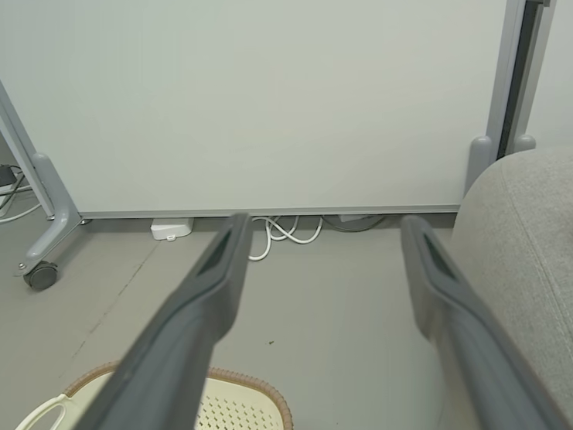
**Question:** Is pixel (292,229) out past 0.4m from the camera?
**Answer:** yes

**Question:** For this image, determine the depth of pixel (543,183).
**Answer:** Estimated at 36.3cm.

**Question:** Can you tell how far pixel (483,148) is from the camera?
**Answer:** It's roughly 69.5cm from the lens.

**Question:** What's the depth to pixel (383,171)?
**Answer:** About 76.9cm.

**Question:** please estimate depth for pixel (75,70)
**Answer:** Roughly 75.7cm.

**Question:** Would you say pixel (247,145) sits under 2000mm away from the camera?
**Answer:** yes

